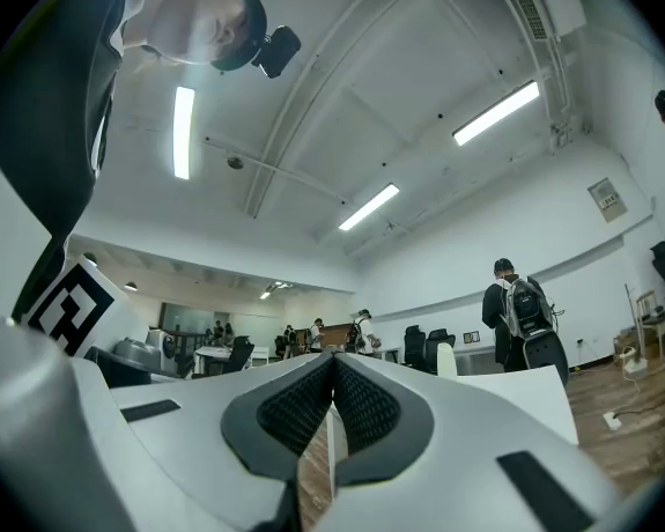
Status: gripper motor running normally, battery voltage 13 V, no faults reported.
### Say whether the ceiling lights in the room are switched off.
No, they are on.

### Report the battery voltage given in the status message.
13 V

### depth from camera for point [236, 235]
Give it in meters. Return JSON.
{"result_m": 3.05}

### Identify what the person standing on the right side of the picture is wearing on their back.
It is a backpack.

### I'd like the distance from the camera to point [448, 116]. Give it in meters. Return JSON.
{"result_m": 1.56}

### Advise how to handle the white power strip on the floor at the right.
Grip it by its casing, keep it dry, and avoid pulling on its cord.

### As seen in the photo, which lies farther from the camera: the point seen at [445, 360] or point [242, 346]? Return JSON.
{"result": "point [242, 346]"}

